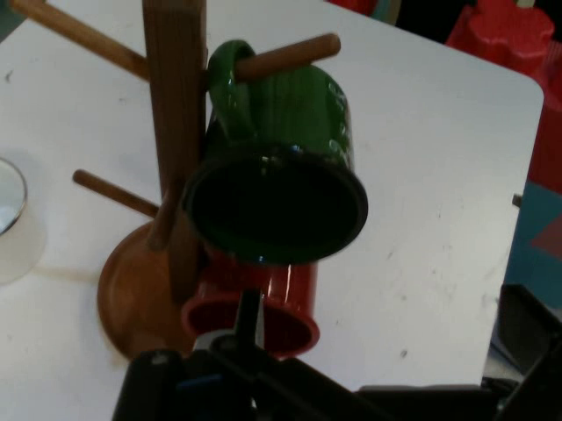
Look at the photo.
Need depth of the spot at <408, 137> from the camera. Reply in plain English. The scene depth at the spot at <408, 137> is 59.9 cm.
Estimate the distance from the camera to the red mug @ <288, 330>. Reply in plain English. Relative to the camera, the red mug @ <288, 330> sits at a depth of 40.4 cm.
Report the depth value at the green mug @ <277, 189>. Reply in plain English. Along the camera's viewing axis, the green mug @ <277, 189> is 28.9 cm out.
Calculate the distance from the green mug @ <277, 189> to the spot at <543, 131>. Reply in plain English. distance from the green mug @ <277, 189> to the spot at <543, 131> is roughly 66.9 cm
I want to know how far the spot at <543, 131> is from the camera. Reply in plain English. The camera is separated from the spot at <543, 131> by 81.4 cm.
What's the range from the camera to the spot at <43, 367>? Reply in plain English. From where the picture was taken, the spot at <43, 367> is about 42.9 cm away.
Can you tell how far the spot at <226, 283> is from the camera? Reply in plain English. Looking through the camera, the spot at <226, 283> is about 34.2 cm away.
